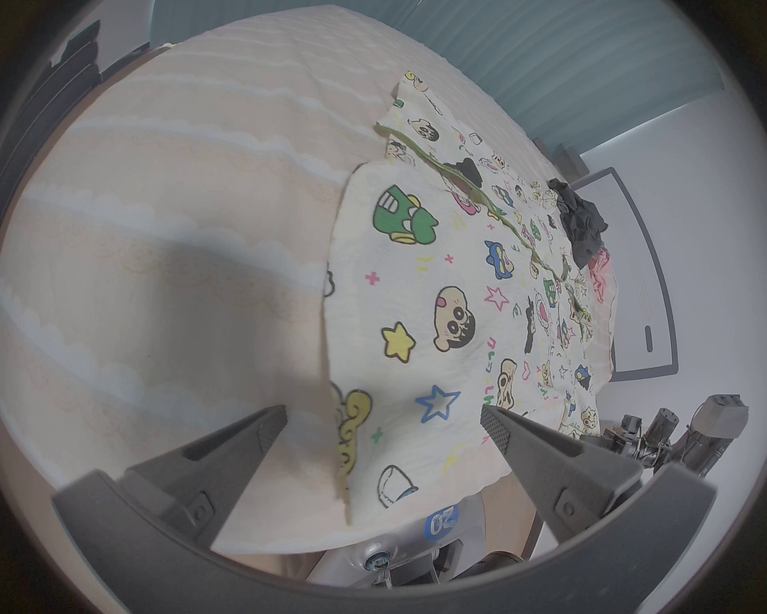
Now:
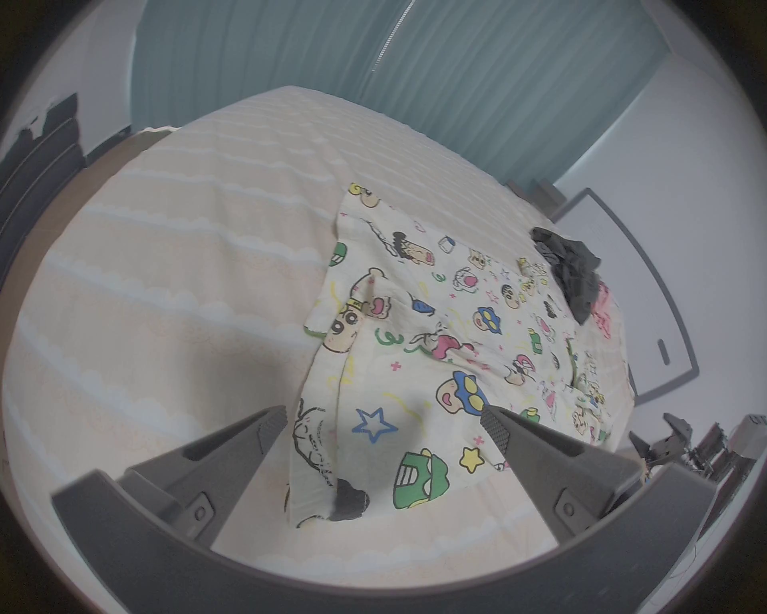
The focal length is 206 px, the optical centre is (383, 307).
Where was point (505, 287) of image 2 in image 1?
[517, 187]
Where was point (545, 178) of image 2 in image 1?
[572, 146]
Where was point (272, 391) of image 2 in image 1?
[351, 147]
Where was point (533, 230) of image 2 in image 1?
[550, 181]
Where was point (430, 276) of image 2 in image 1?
[462, 148]
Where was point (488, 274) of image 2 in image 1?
[506, 173]
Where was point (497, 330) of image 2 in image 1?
[510, 206]
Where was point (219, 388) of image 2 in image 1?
[311, 134]
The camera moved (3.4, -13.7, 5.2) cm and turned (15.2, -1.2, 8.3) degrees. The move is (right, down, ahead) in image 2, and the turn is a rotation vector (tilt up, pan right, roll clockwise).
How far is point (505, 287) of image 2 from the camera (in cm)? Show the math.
Match in image 1: (517, 187)
Lens distortion: too large to triangulate
Depth: about 31.5 cm
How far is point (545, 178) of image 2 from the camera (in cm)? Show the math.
Match in image 1: (572, 146)
Lens distortion: too large to triangulate
Depth: about 134.8 cm
